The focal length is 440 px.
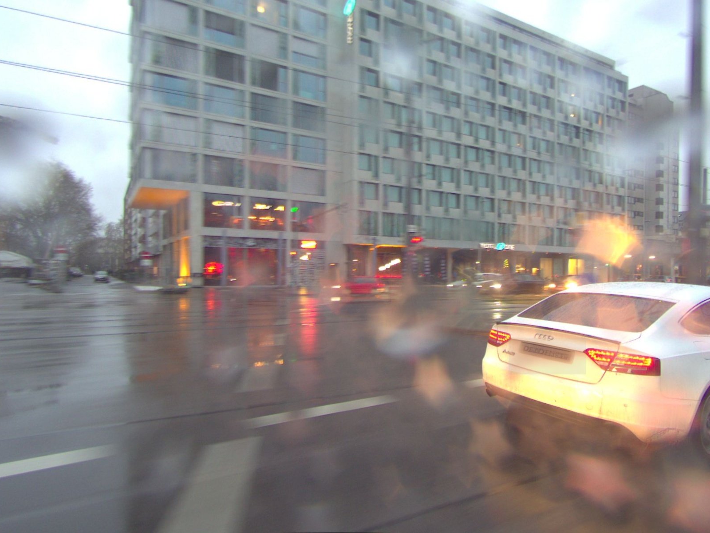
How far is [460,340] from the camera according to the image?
3.87 metres

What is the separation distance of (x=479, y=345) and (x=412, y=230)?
1801cm

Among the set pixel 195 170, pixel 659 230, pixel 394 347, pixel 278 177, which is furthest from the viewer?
pixel 278 177

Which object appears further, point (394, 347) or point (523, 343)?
point (394, 347)

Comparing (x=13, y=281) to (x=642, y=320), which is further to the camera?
(x=13, y=281)

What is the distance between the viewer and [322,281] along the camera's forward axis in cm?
4470

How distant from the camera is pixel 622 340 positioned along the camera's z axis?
3.33 meters

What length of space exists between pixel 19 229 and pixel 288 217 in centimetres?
2141

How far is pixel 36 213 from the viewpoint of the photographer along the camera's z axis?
2892 cm

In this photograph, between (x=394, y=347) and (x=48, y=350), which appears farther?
(x=48, y=350)

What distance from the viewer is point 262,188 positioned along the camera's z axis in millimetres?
41141

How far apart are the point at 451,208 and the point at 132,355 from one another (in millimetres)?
36212

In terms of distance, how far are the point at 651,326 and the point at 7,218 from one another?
35300mm

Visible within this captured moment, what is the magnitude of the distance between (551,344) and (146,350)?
34.2 metres

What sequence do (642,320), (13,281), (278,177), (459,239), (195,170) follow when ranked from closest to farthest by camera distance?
(642,320)
(13,281)
(195,170)
(278,177)
(459,239)

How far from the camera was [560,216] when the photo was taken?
1448cm

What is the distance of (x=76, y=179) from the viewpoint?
29897 millimetres

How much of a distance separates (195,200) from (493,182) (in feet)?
117

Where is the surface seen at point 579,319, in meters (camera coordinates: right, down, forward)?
(1.60, 0.36, 3.20)

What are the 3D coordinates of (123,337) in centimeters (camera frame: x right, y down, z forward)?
(-1718, 505, 3174)

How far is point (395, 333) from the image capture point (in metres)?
15.2

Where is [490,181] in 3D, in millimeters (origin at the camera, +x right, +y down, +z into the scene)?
(16617, -10016, 54446)

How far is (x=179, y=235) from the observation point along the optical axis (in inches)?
1644
